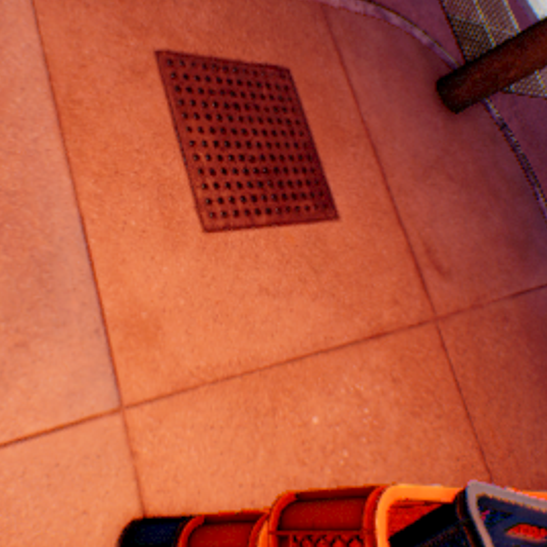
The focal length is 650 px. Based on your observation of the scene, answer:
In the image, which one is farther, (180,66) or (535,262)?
(535,262)

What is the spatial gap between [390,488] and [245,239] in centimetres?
117

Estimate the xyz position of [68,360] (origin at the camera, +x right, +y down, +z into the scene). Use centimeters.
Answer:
(-52, 21, 163)

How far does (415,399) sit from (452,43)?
222cm

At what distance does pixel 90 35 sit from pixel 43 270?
0.81 metres

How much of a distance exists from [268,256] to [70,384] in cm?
83

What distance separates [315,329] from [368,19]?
69.0 inches

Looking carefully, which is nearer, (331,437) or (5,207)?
(5,207)

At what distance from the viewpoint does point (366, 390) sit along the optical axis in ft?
7.72

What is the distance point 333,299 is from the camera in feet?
7.81

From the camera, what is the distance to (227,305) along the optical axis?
6.68 feet

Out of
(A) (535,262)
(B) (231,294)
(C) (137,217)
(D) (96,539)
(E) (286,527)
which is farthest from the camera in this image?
(A) (535,262)

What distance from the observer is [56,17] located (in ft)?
6.18

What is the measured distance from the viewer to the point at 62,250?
1698 millimetres

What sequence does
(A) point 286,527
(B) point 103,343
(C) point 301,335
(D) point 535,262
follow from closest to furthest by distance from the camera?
(A) point 286,527 → (B) point 103,343 → (C) point 301,335 → (D) point 535,262

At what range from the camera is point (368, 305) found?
2502mm

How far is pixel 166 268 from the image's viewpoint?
6.28ft

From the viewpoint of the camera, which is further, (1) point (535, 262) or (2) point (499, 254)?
(1) point (535, 262)

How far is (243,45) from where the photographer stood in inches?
96.8

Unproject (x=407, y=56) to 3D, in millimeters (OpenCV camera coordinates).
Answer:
(686, -1139, 3329)

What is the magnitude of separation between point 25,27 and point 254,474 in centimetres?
145

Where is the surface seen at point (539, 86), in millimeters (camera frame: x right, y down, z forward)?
(1776, -1277, 4417)

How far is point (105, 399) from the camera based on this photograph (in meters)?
1.68
